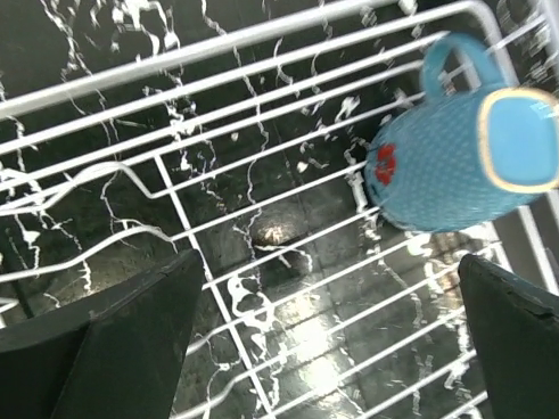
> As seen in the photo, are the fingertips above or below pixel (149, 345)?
In the photo, the fingertips are above pixel (149, 345).
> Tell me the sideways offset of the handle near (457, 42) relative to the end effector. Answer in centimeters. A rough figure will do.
Best guess: 7 centimeters right.
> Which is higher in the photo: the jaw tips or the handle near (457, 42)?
In the photo, the handle near (457, 42) appears higher than the jaw tips.
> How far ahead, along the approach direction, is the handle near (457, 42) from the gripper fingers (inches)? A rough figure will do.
Approximately 6 inches.
